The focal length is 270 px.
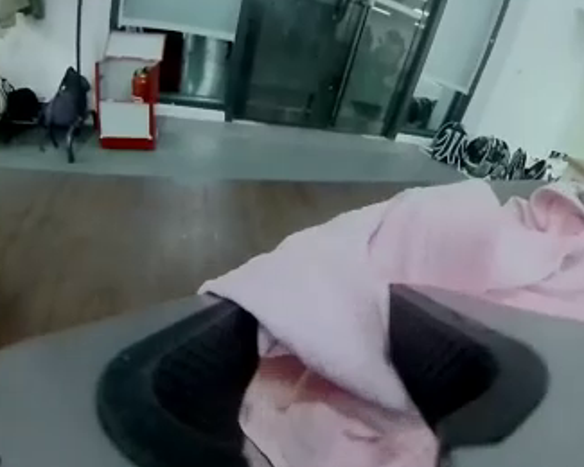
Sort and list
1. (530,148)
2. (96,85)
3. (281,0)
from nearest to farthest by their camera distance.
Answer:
(96,85) < (281,0) < (530,148)

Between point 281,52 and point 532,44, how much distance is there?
2.74 meters

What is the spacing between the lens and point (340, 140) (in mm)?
2264

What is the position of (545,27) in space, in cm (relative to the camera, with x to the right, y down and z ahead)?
(275.9, -202.3, 160.8)

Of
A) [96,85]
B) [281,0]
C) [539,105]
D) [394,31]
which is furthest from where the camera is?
[539,105]

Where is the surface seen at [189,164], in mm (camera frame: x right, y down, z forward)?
(-617, -387, 1552)

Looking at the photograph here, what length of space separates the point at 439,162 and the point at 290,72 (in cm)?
172.5

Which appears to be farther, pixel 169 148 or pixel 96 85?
pixel 169 148

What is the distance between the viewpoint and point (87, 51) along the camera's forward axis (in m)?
1.21

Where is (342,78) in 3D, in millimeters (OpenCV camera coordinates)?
(417, -1304, 2012)

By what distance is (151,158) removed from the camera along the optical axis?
150.1cm

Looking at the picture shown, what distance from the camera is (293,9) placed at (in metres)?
1.53

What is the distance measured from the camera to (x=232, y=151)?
1759mm

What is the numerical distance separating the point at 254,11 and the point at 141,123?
1.12 meters

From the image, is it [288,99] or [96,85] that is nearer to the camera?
[96,85]

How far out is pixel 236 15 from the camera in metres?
1.52

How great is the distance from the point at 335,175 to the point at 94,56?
1.77 meters

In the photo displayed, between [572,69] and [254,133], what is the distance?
4.28 meters

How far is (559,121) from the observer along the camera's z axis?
2739mm

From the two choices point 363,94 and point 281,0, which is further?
point 363,94

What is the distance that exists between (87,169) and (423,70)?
2.84 m

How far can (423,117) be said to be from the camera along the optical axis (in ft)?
8.49

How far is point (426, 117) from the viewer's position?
8.543ft
